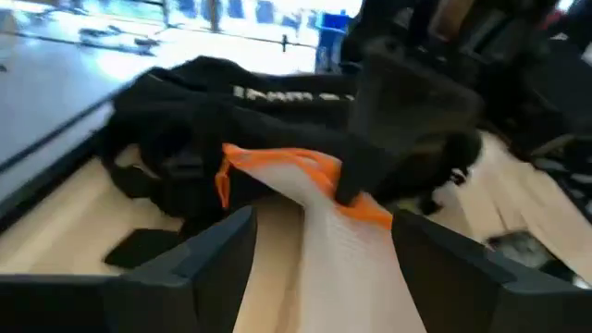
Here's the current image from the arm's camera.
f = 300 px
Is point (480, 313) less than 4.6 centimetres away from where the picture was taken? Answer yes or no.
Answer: no
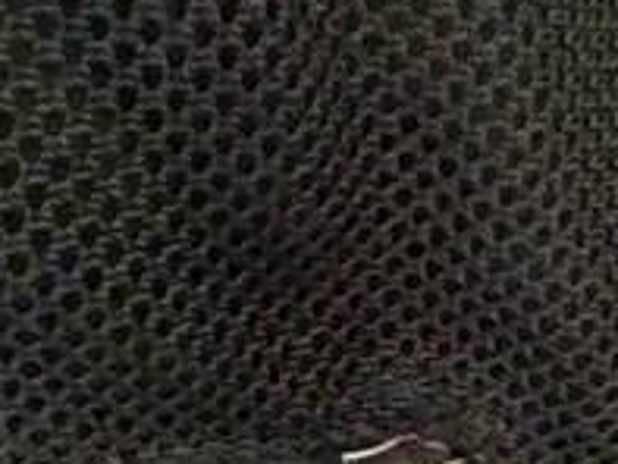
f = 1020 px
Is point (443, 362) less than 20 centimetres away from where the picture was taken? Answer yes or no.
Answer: yes
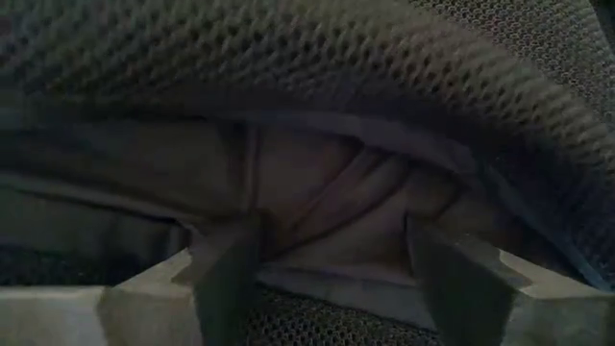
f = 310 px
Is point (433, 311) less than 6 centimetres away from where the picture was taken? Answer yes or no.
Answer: no
